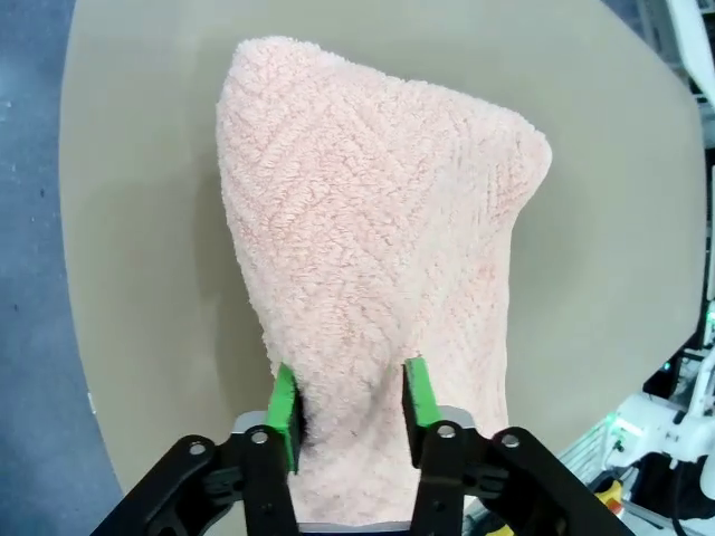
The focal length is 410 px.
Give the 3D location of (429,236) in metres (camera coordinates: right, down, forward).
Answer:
(0.027, -0.014, 0.149)

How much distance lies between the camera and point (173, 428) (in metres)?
0.205

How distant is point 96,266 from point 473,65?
0.294 meters

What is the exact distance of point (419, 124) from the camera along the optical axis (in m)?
0.141

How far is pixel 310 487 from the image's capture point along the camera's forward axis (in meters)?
0.141

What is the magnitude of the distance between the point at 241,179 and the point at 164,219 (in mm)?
92

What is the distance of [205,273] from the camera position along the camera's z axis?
0.675 ft

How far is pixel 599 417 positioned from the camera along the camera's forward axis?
0.478 m

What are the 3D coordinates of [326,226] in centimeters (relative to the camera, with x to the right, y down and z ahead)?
(-1.0, -1.6, 12.9)

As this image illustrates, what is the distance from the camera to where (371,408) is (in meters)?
0.142

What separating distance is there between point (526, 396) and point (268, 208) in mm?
342

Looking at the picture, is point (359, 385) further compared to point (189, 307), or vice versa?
point (189, 307)

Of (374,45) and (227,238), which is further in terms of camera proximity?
(374,45)

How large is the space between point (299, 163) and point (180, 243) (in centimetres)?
10.4

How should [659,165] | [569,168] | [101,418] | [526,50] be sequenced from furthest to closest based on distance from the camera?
1. [659,165]
2. [569,168]
3. [526,50]
4. [101,418]

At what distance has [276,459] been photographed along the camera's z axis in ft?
0.316

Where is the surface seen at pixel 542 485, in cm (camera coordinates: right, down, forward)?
(4.6, 5.2, 8.4)

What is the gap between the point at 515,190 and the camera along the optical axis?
0.173 metres

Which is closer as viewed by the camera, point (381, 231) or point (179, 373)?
point (381, 231)

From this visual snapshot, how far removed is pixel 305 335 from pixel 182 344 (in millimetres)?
109

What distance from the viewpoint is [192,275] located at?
203 millimetres

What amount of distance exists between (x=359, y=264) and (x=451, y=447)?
0.212ft

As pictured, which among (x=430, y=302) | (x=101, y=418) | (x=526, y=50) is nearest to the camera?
(x=430, y=302)
